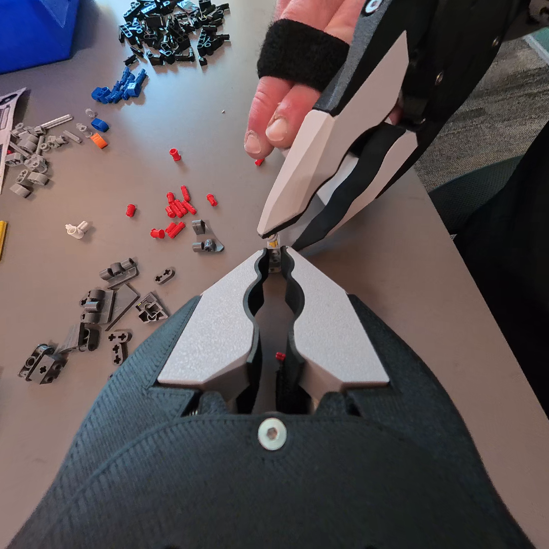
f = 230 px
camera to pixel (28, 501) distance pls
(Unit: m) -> Around 0.135m
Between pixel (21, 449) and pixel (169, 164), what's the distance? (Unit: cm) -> Around 23.1cm
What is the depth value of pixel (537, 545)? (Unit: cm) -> Around 11.1cm
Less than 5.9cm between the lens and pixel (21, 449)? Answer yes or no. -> No
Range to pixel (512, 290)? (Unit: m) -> Around 0.177m
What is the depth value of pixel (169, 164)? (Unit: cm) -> Around 21.3cm
